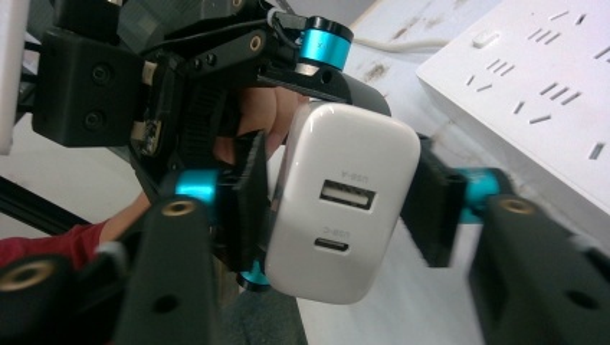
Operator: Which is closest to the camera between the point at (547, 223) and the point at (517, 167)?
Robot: The point at (547, 223), by the look of it.
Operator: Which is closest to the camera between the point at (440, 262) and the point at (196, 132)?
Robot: The point at (440, 262), by the look of it.
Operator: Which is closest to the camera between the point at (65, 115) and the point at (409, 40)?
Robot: The point at (65, 115), by the look of it.
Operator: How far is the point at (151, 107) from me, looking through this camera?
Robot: It's about 15.2 centimeters away.
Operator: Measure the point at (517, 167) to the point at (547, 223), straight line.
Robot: My estimate is 10.1 centimeters.
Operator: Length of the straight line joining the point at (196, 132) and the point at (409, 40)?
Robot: Just about 28.2 centimeters.
